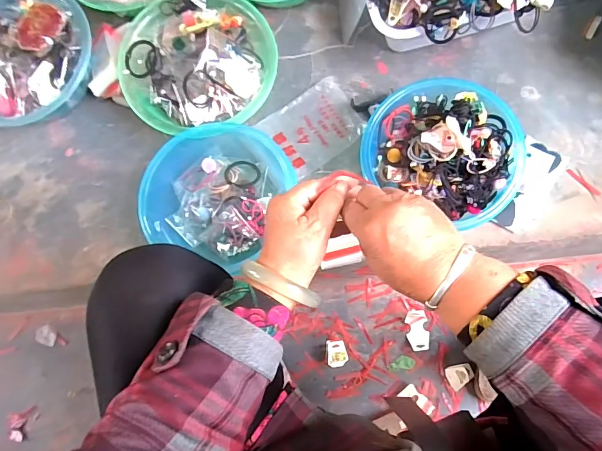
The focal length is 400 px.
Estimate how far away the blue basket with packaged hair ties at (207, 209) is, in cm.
61.0
